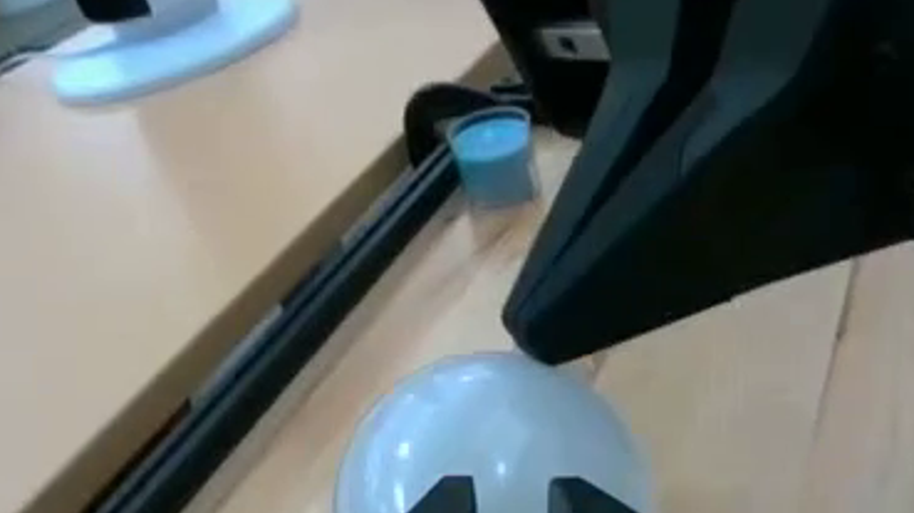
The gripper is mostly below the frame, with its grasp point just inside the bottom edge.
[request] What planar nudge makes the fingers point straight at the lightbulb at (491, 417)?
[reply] 0.002 m left / 0.003 m up
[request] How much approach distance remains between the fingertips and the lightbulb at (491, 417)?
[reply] 0.025 m
